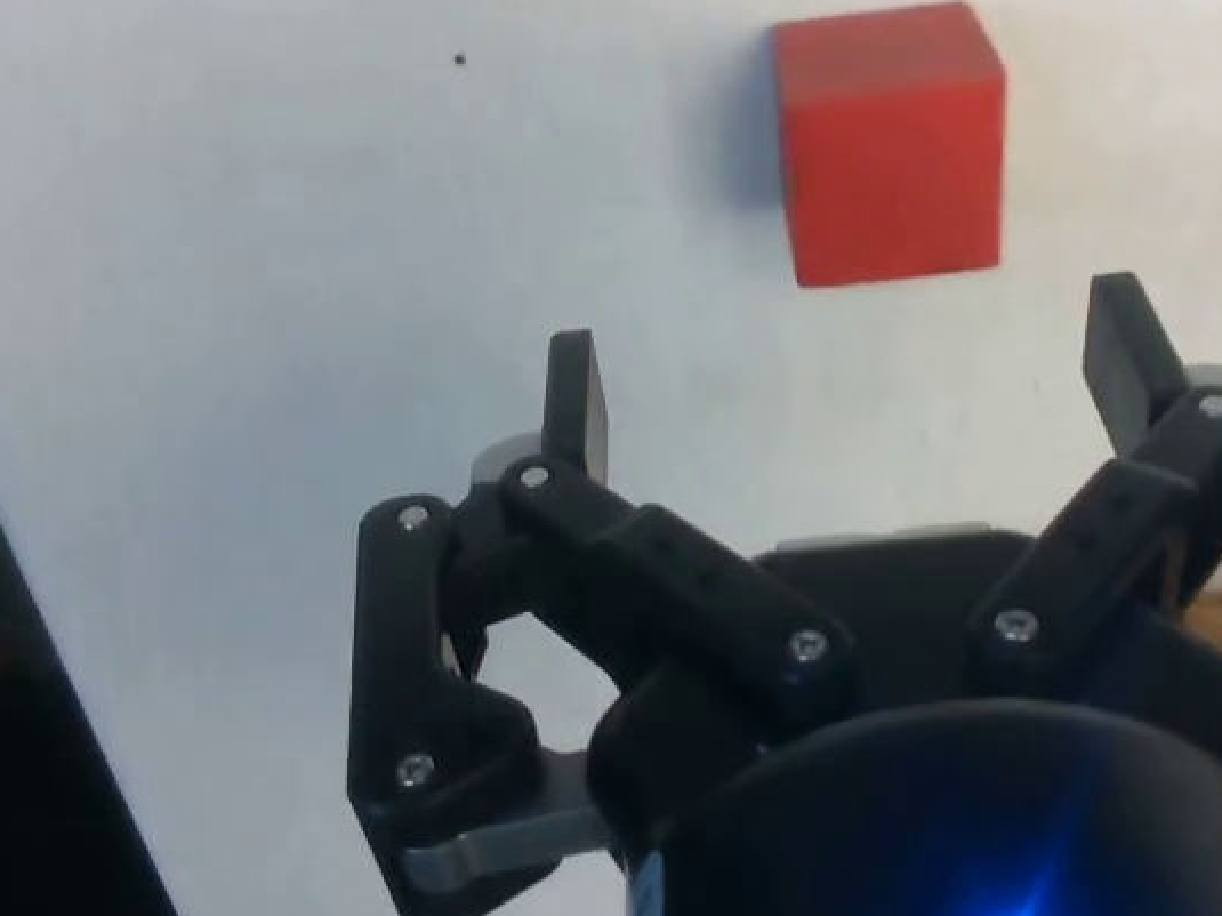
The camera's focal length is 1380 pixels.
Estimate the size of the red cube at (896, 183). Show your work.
Actual span ≈ 6.6 cm
Opposite edges: (886, 11), (903, 278)
Span in the image = sqrt((903 - 886)^2 + (278 - 11)^2) = 268 px
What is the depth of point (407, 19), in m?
0.348
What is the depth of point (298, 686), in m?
0.495
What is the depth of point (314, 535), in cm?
45.2
